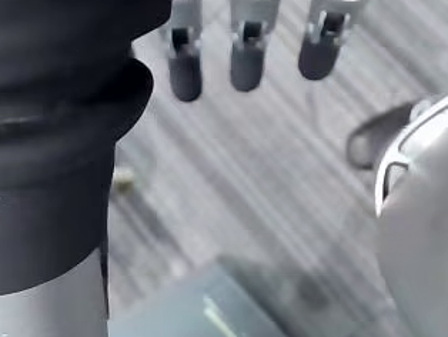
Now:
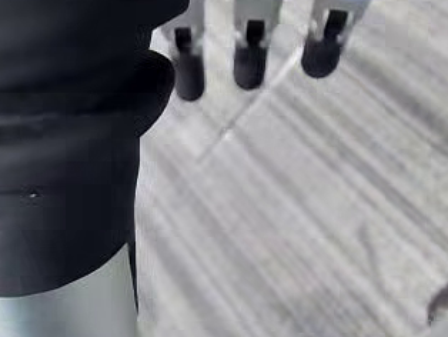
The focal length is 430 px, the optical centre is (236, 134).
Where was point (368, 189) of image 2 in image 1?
hidden
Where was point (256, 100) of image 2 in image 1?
hidden
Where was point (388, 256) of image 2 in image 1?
[325, 110]
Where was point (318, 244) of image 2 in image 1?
[278, 105]
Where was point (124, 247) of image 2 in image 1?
on the gripper
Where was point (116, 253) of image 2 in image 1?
on the gripper
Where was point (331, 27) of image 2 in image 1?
on the gripper
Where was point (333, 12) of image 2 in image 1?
on the gripper
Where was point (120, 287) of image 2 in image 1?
on the gripper
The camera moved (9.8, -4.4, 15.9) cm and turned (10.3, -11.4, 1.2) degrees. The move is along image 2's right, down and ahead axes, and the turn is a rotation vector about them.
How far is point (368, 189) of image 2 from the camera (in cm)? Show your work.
Match in image 1: hidden, so can't triangulate
Depth ~ 40.8 cm
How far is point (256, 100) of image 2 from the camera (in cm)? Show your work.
Match in image 1: hidden, so can't triangulate
Depth ~ 48.1 cm
